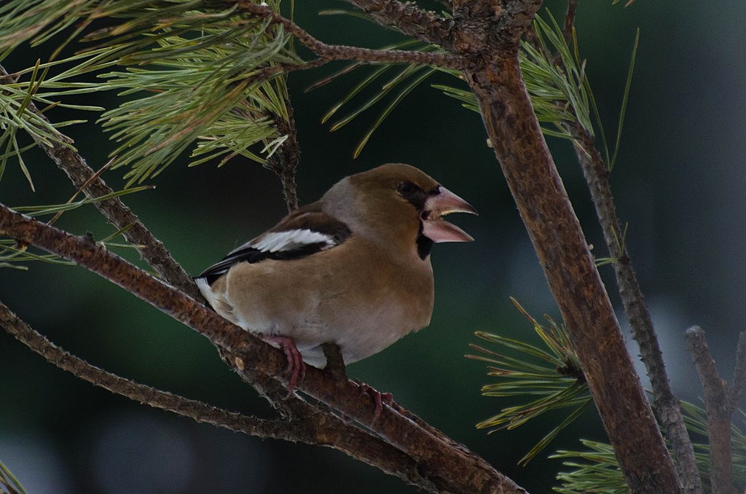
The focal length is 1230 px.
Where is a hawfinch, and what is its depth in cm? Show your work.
Pixel: (340, 267)
Edge pixels: (230, 320), (465, 202)
Size in pixels = sqrt((465 - 230)^2 + (320 - 202)^2) = 263 px
True size: about 11.3 cm
Distance = focal length * true size / size in pixels = 1230 * 11.3 / 263 = 52.8 cm
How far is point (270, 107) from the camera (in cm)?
50.6
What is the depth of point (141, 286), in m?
0.410
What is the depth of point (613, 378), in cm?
43.1
